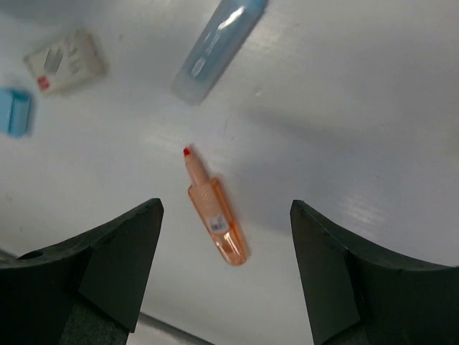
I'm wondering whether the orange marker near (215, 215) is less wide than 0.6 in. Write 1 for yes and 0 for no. 0
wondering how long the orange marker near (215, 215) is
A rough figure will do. 4 in
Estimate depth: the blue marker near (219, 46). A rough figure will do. 7 in
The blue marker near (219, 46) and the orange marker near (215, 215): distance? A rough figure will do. 5 in
